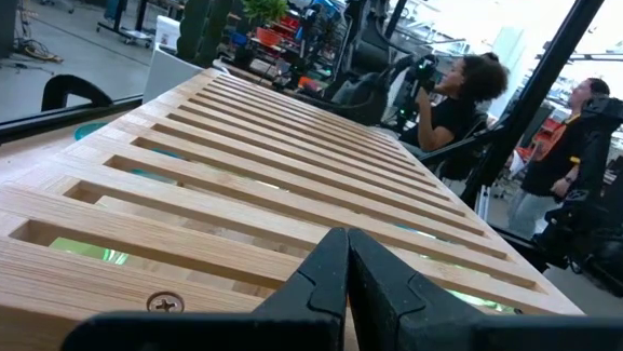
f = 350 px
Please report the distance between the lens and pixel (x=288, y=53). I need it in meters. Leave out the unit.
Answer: 2.206
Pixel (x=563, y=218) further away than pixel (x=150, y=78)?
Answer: Yes.
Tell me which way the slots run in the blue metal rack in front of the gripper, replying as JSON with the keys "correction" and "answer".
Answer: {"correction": "The slatted rack is pale wood, not blue metal.", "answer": "The slots run across the picture, slanting down to the right."}
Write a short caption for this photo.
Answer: Gripper over a slatted wooden rack in a busy workshop
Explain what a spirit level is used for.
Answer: A spirit level is used to check whether a surface is perfectly horizontal or vertical.
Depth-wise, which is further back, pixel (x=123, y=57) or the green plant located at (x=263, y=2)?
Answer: pixel (x=123, y=57)
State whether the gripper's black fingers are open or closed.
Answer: Closed, tips together
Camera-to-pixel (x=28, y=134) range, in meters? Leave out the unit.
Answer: 0.464
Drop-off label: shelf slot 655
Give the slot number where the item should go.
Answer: The item should go in shelf slot 655.
